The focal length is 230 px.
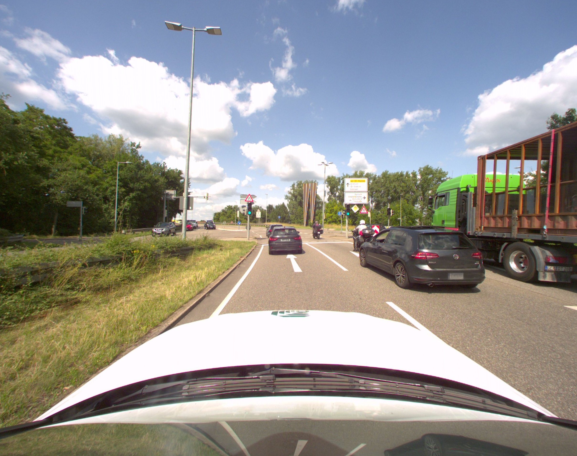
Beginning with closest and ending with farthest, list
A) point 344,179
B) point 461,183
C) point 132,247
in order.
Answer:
point 132,247, point 461,183, point 344,179

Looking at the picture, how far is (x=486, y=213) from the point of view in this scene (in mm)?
7599

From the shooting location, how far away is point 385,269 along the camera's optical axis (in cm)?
645

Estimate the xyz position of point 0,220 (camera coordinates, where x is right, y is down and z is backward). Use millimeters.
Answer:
(-30588, -821, -24364)

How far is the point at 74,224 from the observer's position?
23.5 metres

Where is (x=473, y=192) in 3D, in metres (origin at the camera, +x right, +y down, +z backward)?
(6.56, -1.25, -8.28)

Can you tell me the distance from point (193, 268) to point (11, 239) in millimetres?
14698

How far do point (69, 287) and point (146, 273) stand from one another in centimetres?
204

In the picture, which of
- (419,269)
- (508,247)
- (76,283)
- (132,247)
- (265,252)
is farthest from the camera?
(265,252)

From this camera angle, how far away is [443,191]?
10415mm

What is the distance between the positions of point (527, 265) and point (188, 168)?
1220cm

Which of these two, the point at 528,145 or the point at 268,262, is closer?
the point at 528,145

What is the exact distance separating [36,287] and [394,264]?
690 cm

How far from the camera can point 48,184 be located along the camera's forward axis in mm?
20587

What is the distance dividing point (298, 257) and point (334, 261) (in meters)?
1.81

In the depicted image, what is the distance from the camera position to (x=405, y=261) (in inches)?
209

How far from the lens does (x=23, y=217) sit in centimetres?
2067

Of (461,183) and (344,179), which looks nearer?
(461,183)

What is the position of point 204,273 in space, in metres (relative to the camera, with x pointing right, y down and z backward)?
(-2.42, 1.27, -6.68)

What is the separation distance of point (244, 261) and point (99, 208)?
25267mm

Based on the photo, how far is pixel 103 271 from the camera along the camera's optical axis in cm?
477

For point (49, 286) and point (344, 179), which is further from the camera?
point (344, 179)

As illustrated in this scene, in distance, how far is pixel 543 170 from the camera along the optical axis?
5.87 meters
